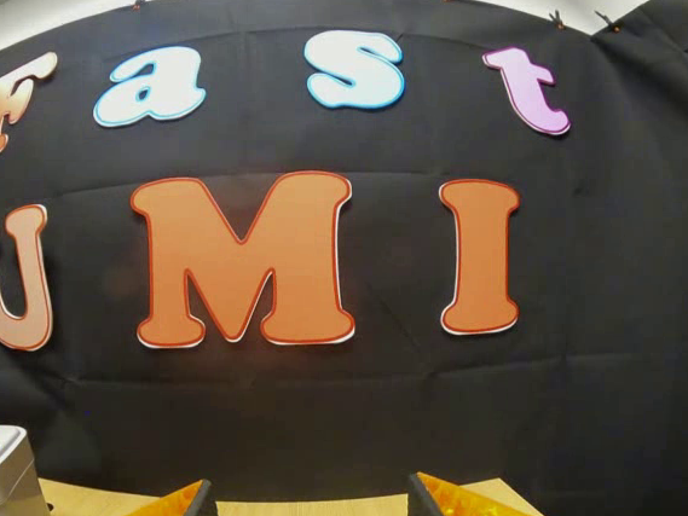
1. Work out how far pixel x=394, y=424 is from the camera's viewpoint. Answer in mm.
635 millimetres
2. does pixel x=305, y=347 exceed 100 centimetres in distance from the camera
no
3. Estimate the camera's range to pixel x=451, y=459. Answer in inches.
25.5 inches
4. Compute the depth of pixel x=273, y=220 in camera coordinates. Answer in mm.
626 millimetres
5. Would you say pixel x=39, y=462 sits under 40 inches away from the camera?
yes
